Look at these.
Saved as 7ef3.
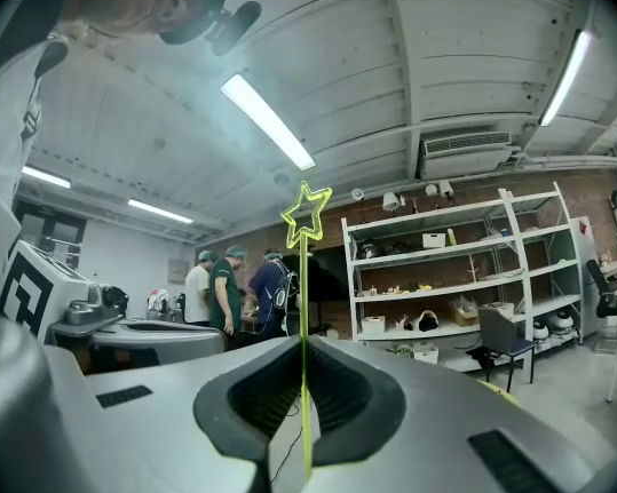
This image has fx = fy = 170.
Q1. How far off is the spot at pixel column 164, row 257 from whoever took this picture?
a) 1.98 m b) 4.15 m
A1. b) 4.15 m

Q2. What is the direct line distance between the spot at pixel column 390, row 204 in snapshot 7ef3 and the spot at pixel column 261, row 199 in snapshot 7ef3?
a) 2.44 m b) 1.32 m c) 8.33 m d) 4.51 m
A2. a) 2.44 m

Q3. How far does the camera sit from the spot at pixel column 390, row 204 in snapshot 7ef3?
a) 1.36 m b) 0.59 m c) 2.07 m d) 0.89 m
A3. c) 2.07 m

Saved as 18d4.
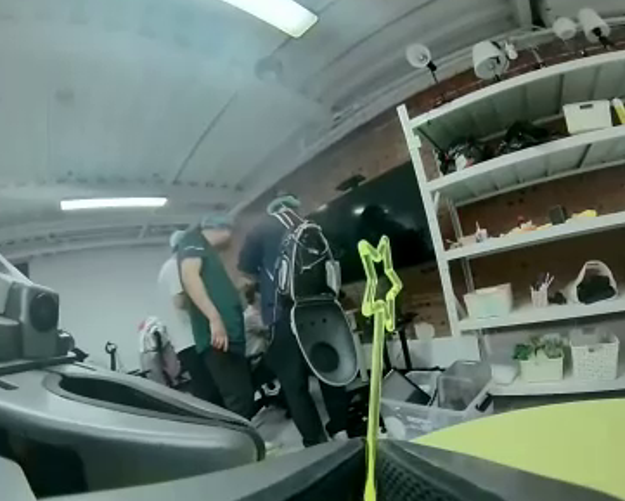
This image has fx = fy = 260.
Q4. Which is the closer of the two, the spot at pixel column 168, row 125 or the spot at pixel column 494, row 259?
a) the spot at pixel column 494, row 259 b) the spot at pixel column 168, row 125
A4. a) the spot at pixel column 494, row 259

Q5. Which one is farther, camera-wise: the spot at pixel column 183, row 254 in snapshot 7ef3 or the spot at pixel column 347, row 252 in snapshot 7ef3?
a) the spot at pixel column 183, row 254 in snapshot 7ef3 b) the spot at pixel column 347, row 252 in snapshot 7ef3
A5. a) the spot at pixel column 183, row 254 in snapshot 7ef3

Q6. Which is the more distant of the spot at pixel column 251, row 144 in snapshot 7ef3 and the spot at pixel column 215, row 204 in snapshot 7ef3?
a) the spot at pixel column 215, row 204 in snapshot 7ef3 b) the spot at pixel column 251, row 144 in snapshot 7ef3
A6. a) the spot at pixel column 215, row 204 in snapshot 7ef3

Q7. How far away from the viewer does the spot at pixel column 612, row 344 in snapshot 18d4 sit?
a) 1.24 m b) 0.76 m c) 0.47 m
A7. b) 0.76 m

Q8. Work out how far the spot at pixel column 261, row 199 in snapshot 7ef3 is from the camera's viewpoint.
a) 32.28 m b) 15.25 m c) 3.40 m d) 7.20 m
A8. c) 3.40 m

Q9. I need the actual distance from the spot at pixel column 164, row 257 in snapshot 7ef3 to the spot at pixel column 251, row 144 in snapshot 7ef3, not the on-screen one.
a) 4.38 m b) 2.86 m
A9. a) 4.38 m

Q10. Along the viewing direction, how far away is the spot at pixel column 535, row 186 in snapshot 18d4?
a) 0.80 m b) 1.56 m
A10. b) 1.56 m

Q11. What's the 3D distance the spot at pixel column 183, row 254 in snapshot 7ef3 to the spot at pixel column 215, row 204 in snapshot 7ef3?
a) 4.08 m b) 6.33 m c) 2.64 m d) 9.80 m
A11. c) 2.64 m

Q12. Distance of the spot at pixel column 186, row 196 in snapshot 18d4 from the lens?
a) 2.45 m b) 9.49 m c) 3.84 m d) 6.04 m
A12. c) 3.84 m

